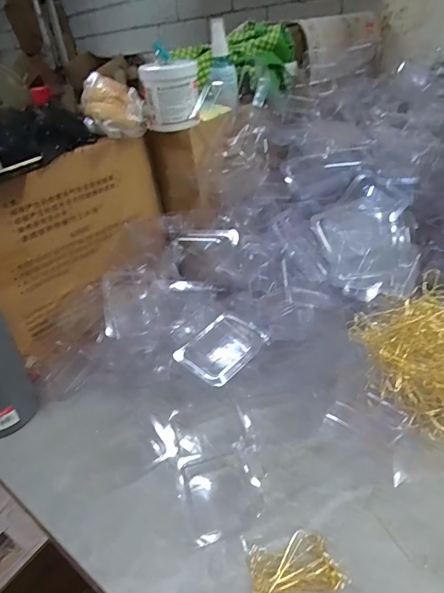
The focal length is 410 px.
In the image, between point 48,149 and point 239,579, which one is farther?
point 48,149

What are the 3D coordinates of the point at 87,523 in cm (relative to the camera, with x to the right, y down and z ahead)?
(-13.0, 22.0, 40.2)

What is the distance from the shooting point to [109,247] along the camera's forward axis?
2.050 feet

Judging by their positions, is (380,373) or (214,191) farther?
(214,191)

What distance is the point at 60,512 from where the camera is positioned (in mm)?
414

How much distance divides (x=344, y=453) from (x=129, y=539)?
22.5cm

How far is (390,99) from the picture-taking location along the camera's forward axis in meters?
0.707

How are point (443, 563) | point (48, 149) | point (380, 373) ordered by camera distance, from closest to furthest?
point (443, 563), point (380, 373), point (48, 149)

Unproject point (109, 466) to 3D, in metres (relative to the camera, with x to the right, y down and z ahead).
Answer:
(-0.123, 0.186, 0.452)

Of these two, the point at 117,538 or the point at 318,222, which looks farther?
the point at 318,222

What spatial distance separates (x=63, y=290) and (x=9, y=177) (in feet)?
0.579

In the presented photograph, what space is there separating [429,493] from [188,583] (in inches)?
9.00

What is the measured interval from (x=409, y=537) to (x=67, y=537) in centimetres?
30.8

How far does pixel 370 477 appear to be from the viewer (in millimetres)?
399

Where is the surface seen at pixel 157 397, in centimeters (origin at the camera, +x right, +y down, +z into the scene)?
(-7.8, 12.2, 50.2)

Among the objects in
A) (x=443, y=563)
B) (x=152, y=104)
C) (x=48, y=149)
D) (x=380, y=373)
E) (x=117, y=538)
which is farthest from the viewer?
(x=152, y=104)

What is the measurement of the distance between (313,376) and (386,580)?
220 millimetres

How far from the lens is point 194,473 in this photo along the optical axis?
42.6 centimetres

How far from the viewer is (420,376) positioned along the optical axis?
16.62 inches

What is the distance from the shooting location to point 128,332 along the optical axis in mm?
524

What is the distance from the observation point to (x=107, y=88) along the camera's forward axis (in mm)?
552

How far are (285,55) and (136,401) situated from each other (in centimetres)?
59.2

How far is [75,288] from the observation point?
0.605 m
